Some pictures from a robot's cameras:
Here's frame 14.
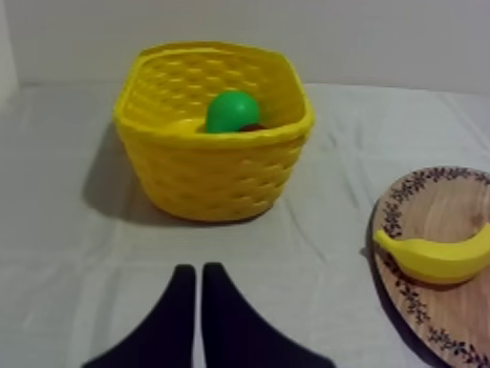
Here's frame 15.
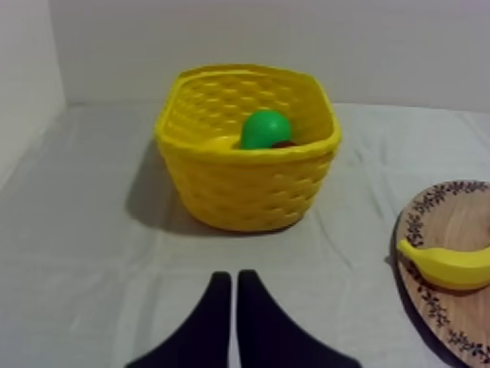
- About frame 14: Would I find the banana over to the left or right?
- Right
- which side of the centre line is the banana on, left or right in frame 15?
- Right
